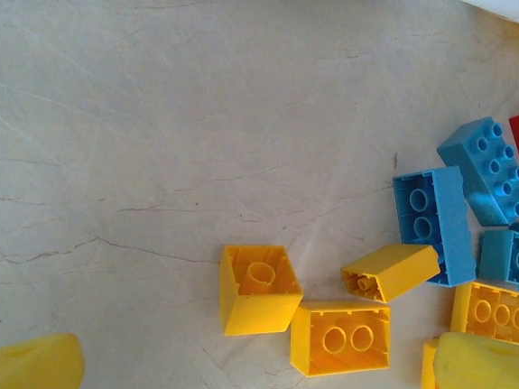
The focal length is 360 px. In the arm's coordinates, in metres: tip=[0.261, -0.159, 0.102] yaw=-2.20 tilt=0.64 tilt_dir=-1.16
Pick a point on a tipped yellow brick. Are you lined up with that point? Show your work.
Tipped yellow brick: at (259, 289)
Spot straight below the gripper: (195, 304)
Gap right in the image ≈ 0.025 m
Gap up in the image ≈ 0.008 m
Image right, in the arm's axes = (cos(yaw), sin(yaw)) = (cos(-2.20), sin(-2.20)) = (-0.589, -0.808)
Image up, in the arm's axes = (-sin(yaw), cos(yaw)) = (0.808, -0.589)
Move = gap right × image right + gap up × image up = 0.025 × (-0.589, -0.808) + 0.008 × (0.808, -0.589) = (-0.008, -0.025) m
Target = tip + move = (0.261, -0.159) + (-0.008, -0.025) = (0.253, -0.184) m
Distance to move = √((-0.008)² + (-0.025)²) = 0.026 m
Lined up (within 0.02 m)? 0.026 ≥ 0.02, so no
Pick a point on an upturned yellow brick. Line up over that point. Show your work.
Upturned yellow brick: at (342, 338)
Spot straight below the gripper: (195, 304)
Gap right in the image ≈ 0.069 m
Gap up in the image ≈ -0.018 m
Image right, in the arm's axes = (cos(yaw), sin(yaw)) = (cos(-2.20), sin(-2.20)) = (-0.589, -0.808)
Image up, in the arm's axes = (-sin(yaw), cos(yaw)) = (0.808, -0.589)
Move = gap right × image right + gap up × image up = 0.069 × (-0.589, -0.808) + (-0.018) × (0.808, -0.589) = (-0.055, -0.045) m
Target = tip + move = (0.261, -0.159) + (-0.055, -0.045) = (0.206, -0.204) m
Distance to move = √((-0.055)² + (-0.045)²) = 0.071 m
Already lined up (within 0.02 m)? 0.071 ≥ 0.02, so no
